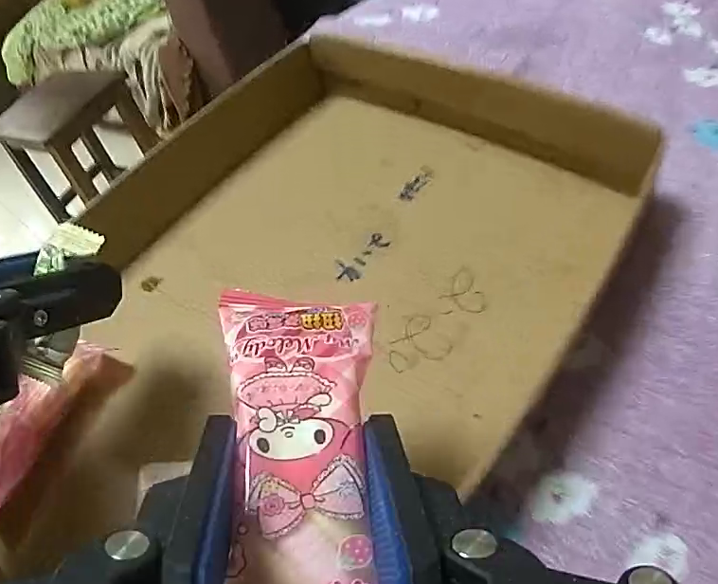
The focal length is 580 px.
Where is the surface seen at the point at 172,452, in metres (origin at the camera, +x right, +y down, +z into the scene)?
(-0.068, 0.060, 0.201)

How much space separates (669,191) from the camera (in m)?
0.230

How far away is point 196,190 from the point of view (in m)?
0.291

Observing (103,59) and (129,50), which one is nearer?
(129,50)

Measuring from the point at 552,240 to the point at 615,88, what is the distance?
4.75 inches

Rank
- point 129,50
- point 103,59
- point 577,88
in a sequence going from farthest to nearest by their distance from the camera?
point 103,59 > point 129,50 > point 577,88

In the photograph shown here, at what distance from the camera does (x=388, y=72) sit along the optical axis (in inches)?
11.27

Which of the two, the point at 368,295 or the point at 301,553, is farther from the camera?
the point at 368,295

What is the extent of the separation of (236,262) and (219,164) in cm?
6.9

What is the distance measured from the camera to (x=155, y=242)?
0.280m

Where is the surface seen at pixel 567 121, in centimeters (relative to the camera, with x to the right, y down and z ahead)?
(9.1, -7.2, 23.1)

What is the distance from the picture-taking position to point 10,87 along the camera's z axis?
8.349 ft

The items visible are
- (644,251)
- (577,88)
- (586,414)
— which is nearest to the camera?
(586,414)

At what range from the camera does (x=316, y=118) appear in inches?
12.42

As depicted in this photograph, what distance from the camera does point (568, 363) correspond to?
195 mm

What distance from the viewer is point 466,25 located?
347 millimetres

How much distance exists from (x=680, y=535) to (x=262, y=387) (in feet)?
0.441

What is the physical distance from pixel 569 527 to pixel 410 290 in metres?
0.108

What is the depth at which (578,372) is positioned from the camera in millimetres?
192

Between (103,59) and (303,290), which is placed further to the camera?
(103,59)

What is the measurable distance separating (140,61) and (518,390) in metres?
1.588

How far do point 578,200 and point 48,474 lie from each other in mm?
250

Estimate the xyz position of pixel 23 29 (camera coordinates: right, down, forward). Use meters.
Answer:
(-1.337, -1.068, 1.899)
